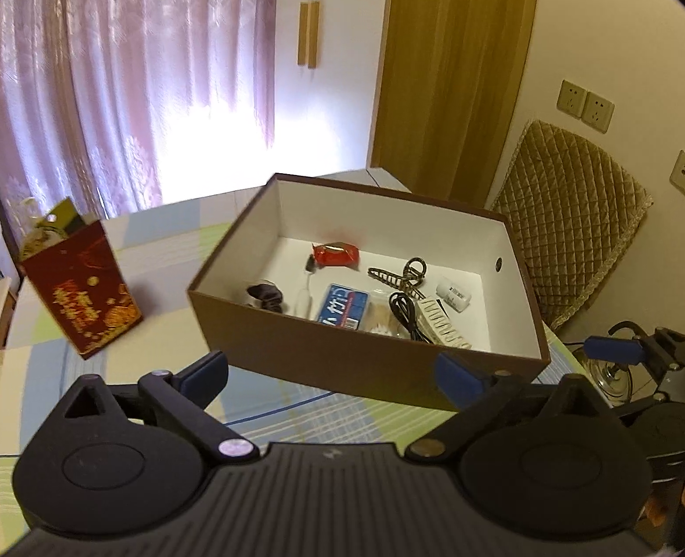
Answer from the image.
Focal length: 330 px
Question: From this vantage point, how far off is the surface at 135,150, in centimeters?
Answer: about 111.8 cm

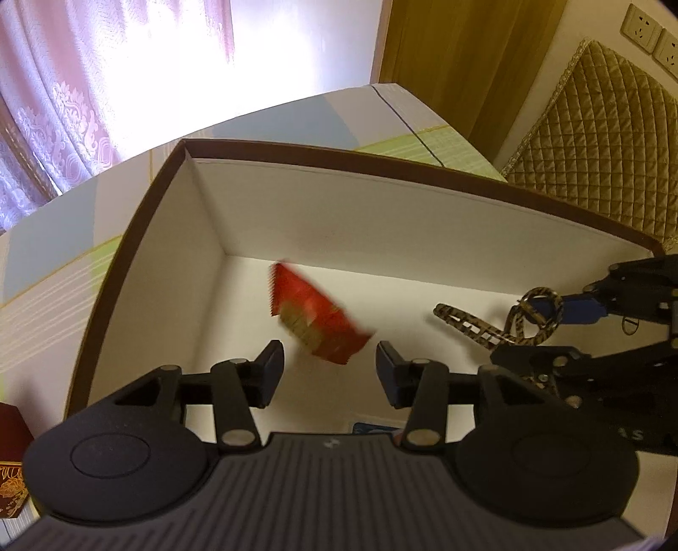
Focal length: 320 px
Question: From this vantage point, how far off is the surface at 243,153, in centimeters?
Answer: about 15.1 cm

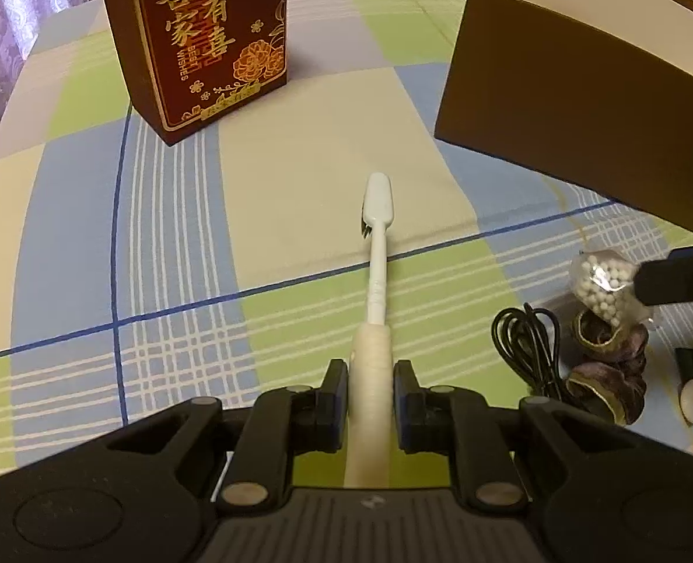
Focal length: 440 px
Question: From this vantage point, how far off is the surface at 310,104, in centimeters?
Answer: about 29.9 cm

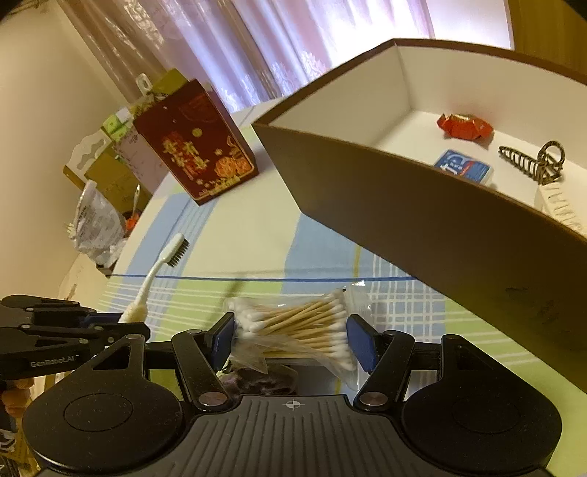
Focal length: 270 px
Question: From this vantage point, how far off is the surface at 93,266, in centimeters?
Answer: about 109.5 cm

